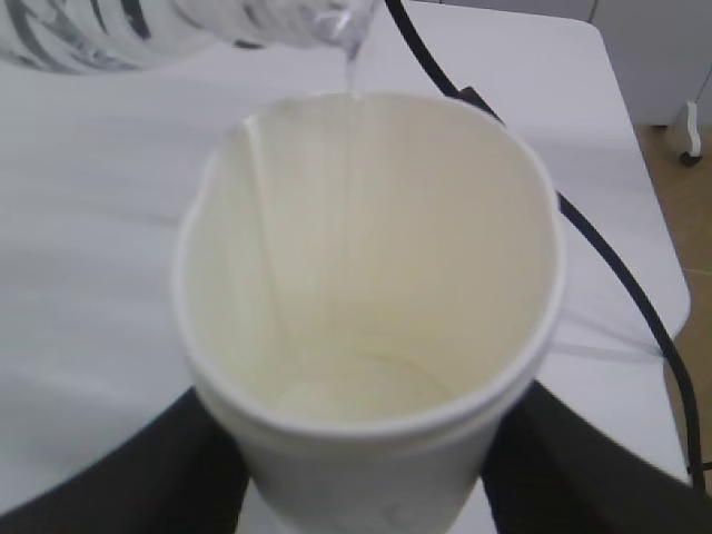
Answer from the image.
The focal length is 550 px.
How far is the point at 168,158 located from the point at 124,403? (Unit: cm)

17.4 cm

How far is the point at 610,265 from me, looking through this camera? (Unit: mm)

266 mm

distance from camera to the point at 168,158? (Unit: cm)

34.5 cm

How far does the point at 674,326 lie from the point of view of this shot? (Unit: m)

0.264 m

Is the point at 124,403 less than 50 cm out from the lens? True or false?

true

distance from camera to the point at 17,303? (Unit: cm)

25.5 cm

